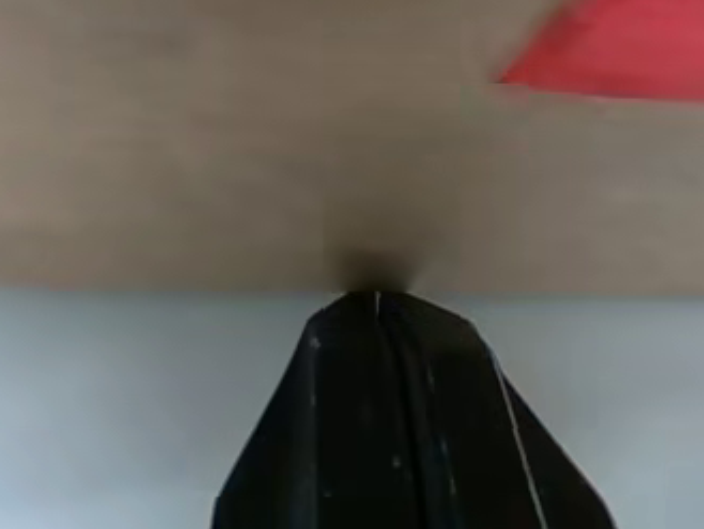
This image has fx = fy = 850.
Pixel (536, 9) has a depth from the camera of 61 mm.
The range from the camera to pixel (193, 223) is 74 mm.
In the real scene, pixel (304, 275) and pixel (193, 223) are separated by 17 mm, point to point.
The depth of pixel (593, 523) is 63 mm.
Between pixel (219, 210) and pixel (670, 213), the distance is 41 mm.
